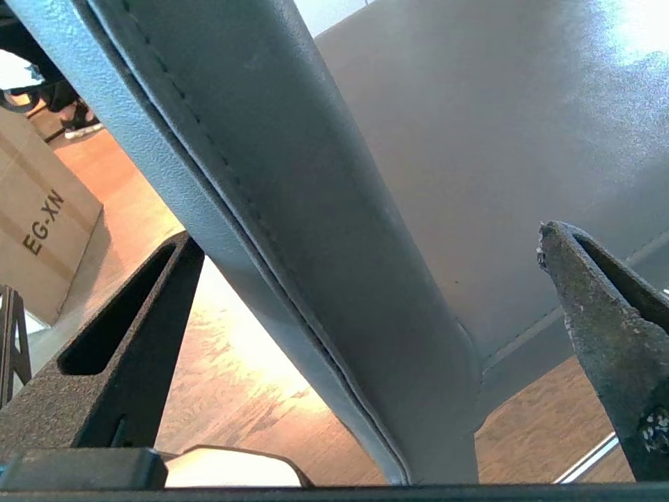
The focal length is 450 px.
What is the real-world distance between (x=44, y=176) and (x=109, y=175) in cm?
40.7

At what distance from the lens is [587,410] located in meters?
0.642

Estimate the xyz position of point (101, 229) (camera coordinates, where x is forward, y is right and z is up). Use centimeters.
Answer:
(146.0, -76.7, 7.0)

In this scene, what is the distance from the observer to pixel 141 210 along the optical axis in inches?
57.68

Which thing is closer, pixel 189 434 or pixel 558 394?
pixel 558 394

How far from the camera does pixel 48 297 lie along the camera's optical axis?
3.943 feet

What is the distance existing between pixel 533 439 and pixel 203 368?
2.124ft

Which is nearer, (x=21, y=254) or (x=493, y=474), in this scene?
(x=493, y=474)

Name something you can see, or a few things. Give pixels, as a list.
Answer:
- grey stool (336, 229)

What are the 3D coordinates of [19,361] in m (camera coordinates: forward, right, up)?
(0.458, -0.327, -0.115)

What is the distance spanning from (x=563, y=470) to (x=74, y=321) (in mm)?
1168

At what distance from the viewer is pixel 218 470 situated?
539 millimetres

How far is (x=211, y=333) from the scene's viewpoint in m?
1.004

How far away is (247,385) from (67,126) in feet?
5.989

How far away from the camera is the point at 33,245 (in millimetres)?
1201

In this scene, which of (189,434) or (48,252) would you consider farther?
(48,252)

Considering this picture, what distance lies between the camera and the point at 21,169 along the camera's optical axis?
1.241 m

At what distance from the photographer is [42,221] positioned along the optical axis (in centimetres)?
126.0
